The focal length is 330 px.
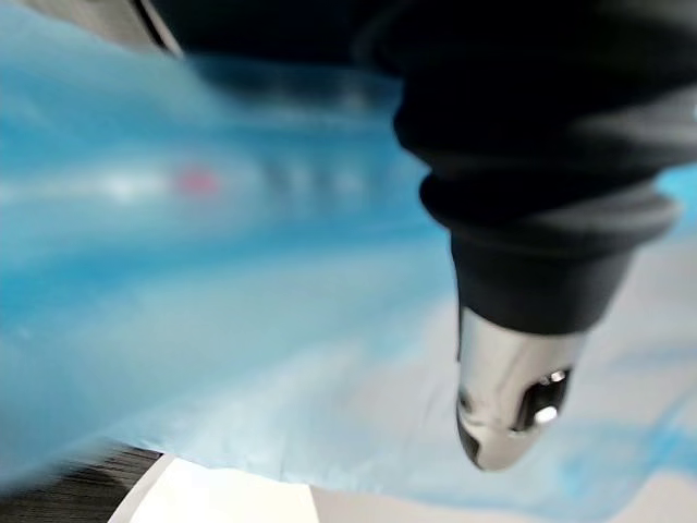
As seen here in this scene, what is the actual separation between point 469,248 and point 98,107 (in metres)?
0.14

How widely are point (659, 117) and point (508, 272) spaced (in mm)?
43

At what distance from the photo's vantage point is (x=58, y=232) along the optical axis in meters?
0.11

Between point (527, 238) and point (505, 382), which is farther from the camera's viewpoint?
point (505, 382)

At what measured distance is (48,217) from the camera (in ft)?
0.34

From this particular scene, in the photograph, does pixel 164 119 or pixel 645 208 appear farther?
pixel 164 119

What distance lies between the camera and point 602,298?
0.09m

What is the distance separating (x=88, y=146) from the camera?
12.6 centimetres

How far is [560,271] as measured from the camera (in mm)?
82

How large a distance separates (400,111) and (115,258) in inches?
5.25

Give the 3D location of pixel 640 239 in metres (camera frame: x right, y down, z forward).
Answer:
(0.069, -0.008, 0.080)

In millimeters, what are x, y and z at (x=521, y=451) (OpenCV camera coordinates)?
(64, 71, 128)

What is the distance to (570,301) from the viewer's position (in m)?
0.09

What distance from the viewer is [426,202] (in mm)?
89

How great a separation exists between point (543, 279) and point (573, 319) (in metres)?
0.02

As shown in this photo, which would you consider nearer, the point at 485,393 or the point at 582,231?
the point at 582,231

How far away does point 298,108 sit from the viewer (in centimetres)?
9.5
